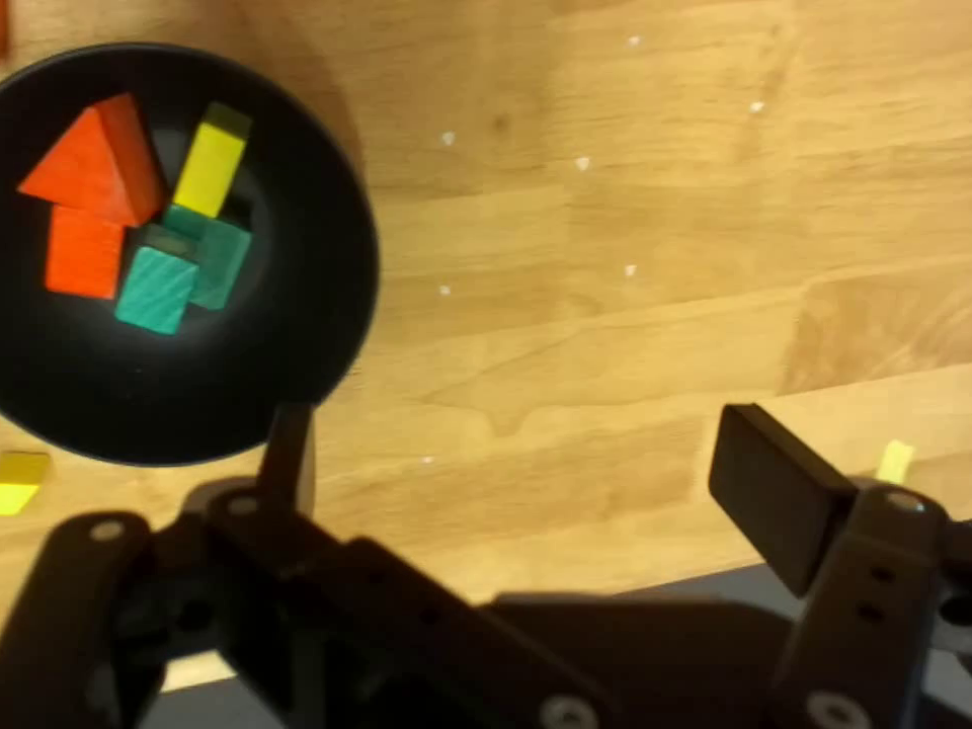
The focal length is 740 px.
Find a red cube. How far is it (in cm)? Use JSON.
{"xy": [84, 254], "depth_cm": 29.8}
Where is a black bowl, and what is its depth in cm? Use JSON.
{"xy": [285, 334], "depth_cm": 35.2}
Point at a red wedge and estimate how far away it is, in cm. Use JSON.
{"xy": [87, 167], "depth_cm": 27.7}
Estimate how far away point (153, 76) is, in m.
0.280
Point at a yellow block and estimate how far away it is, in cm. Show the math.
Pixel: (213, 167)
Edges: (194, 212), (231, 109)
Span in pixels = sqrt((231 - 194)^2 + (212 - 109)^2) = 109 px
Actual span: about 4.4 cm
Distance = focal length * actual span / span in pixels = 740 * 4.4 / 109 = 29.9 cm
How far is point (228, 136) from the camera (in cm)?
29.5
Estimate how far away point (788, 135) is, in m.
0.389
